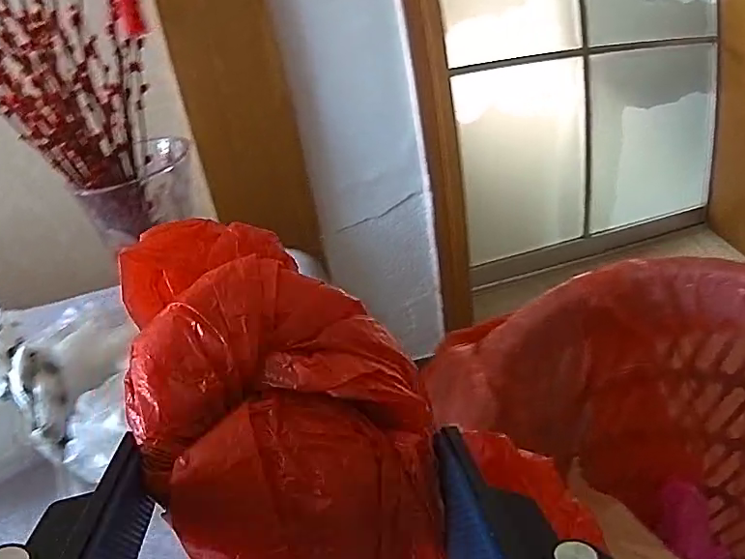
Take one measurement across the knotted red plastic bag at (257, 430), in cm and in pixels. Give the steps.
Actual size: about 5.5 cm
Endpoints: (141, 449), (428, 404)
Apparent size = sqrt((428 - 141)^2 + (449 - 404)^2) = 291 px
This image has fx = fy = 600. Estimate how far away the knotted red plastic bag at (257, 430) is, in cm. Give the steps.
Distance from the camera = focal length * actual size / apparent size = 600 * 5.5 / 291 = 11.3 cm
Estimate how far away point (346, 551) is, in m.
0.10
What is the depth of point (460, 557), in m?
0.09
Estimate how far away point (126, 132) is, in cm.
55.1
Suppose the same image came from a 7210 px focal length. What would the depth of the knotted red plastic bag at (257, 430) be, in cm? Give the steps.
Distance from the camera = focal length * actual size / apparent size = 7210 * 5.5 / 291 = 136.3 cm
